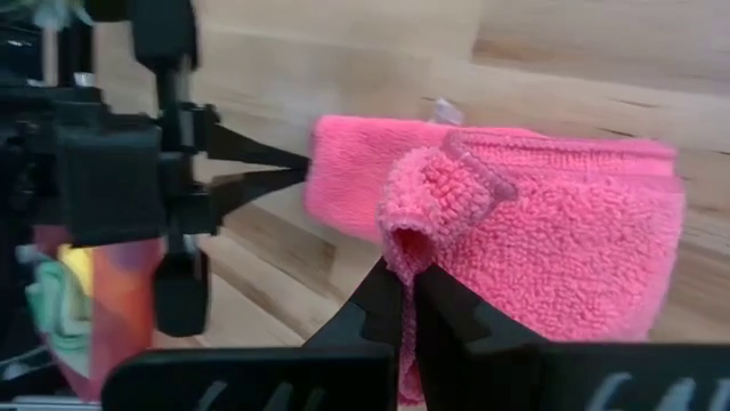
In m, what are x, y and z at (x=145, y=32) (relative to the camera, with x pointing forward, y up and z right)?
(0.188, 0.090, -0.117)

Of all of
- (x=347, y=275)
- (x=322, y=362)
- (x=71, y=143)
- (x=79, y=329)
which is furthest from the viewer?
(x=79, y=329)

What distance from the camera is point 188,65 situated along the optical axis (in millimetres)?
212

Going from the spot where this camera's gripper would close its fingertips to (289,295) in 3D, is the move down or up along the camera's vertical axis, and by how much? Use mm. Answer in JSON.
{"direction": "down", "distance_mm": 54}

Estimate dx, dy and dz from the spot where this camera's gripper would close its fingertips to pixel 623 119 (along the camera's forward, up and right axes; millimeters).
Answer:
(56, 58, 103)

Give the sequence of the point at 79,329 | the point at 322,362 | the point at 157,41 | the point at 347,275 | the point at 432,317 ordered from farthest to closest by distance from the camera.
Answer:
the point at 79,329 → the point at 347,275 → the point at 157,41 → the point at 432,317 → the point at 322,362

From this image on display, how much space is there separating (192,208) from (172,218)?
0.037ft

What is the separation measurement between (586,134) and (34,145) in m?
0.27

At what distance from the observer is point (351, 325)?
64mm

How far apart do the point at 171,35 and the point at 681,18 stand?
240 millimetres

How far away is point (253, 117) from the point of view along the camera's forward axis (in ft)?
1.02

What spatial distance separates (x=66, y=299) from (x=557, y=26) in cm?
54.9

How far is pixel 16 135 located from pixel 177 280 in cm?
10.3

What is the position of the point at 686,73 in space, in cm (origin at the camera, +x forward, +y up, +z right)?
(15.2, 5.5, 13.0)

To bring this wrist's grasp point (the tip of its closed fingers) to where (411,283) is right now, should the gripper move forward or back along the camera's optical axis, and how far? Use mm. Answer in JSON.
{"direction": "back", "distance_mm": 21}

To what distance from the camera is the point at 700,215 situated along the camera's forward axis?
15.3 cm

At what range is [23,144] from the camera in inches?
7.10

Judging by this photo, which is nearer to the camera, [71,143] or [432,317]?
[432,317]

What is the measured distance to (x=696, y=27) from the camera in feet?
0.49

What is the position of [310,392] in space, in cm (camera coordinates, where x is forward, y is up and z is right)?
(3.6, -1.8, -0.6)

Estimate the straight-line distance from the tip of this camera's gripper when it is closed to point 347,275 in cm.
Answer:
16.3

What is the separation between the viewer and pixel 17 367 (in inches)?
21.57

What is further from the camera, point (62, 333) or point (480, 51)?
point (62, 333)

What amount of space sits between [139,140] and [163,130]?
0.02m

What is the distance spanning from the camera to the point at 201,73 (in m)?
0.35

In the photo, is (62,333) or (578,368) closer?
(578,368)

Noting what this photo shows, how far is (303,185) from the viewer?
28.4 cm
